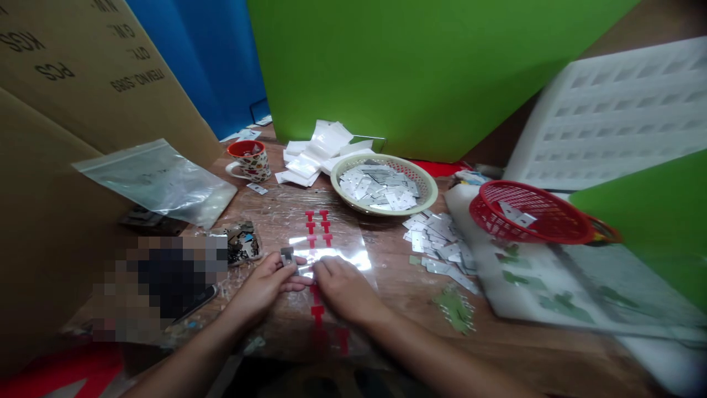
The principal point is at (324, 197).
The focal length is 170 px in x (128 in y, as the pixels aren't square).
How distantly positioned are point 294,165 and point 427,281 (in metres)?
0.45

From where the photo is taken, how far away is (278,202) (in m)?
0.43

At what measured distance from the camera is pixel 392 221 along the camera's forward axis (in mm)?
410

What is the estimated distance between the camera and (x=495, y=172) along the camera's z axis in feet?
1.75

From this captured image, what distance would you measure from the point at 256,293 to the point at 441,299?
313 millimetres

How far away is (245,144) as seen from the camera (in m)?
0.41

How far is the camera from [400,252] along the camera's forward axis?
0.36 m

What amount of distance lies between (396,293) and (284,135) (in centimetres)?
59.4

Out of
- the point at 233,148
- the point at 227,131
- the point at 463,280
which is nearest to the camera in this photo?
the point at 463,280

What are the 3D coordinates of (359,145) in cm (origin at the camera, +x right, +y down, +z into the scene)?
(10.6, -20.6, 52.0)

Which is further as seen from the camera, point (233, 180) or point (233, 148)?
point (233, 180)

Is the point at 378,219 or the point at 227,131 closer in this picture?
the point at 378,219

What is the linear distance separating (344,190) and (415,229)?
200 mm

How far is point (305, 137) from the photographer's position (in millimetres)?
565

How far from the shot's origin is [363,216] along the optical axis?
0.41 metres

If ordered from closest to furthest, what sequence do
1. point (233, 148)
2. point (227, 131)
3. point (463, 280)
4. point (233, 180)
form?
point (463, 280)
point (233, 148)
point (233, 180)
point (227, 131)

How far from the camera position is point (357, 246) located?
36.2cm

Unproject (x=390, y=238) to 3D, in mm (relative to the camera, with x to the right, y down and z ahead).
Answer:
(146, 119, 380)

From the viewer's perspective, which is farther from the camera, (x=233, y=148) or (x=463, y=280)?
(x=233, y=148)

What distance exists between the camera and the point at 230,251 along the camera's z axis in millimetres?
313

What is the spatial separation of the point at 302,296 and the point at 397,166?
433 mm

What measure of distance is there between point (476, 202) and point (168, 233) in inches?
24.10

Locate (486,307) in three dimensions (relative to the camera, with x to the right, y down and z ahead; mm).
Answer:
(281, 253, 301)
